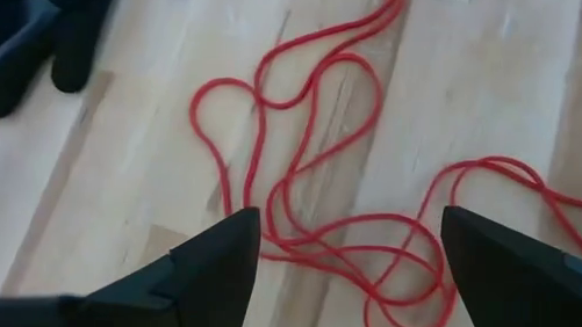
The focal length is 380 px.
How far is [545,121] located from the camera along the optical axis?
0.458ft

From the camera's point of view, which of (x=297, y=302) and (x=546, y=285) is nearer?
(x=546, y=285)

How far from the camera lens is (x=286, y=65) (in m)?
0.176

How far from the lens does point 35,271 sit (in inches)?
7.39

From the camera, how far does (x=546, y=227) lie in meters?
0.132

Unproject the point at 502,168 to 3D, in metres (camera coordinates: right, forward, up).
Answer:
(0.082, 0.140, -0.002)

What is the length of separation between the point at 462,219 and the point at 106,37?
0.664 ft

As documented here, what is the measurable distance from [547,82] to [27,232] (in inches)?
9.73

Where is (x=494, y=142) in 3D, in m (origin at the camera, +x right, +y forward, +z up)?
(0.081, 0.144, 0.009)

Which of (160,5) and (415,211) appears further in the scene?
(160,5)

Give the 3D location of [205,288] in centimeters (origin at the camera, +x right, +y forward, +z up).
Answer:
(-1.5, 6.8, -2.2)

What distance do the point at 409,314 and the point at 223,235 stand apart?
0.297ft

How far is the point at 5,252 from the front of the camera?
195mm

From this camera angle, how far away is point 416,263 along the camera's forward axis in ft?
0.465

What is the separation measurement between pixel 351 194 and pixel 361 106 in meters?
0.039

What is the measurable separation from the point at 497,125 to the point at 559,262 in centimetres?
9.1

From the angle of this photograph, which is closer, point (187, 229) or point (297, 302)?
point (297, 302)

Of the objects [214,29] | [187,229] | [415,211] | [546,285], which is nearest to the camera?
[546,285]

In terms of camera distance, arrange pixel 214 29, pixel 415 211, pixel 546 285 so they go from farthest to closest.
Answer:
pixel 214 29 > pixel 415 211 > pixel 546 285

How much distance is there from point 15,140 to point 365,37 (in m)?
0.189

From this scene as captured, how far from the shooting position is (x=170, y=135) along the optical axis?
0.606 feet

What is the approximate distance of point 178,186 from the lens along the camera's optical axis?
17.7 cm

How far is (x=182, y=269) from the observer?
0.068m
